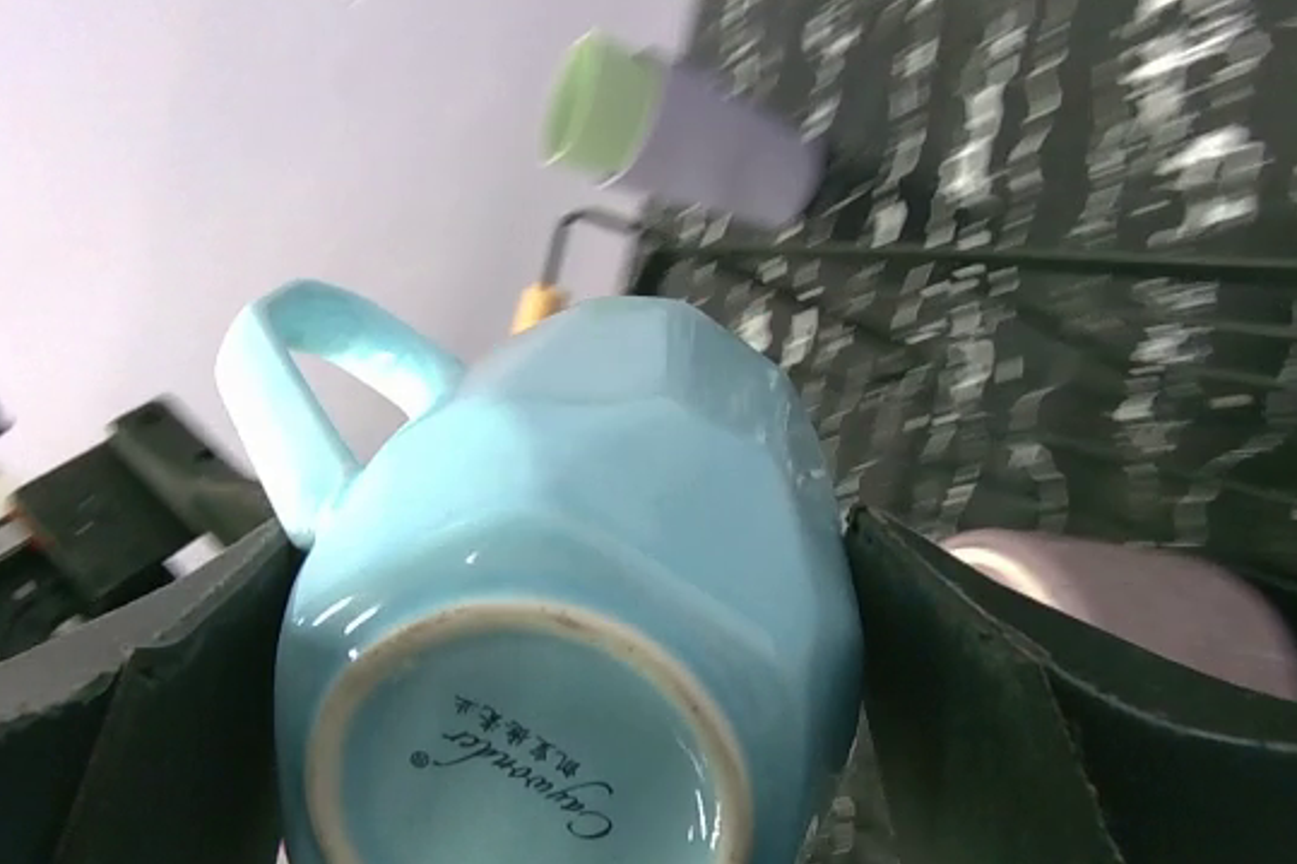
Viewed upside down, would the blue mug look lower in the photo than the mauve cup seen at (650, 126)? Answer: No.
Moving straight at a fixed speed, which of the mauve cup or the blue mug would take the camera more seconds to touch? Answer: The mauve cup.
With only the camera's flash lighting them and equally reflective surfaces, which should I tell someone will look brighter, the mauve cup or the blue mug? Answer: The blue mug.
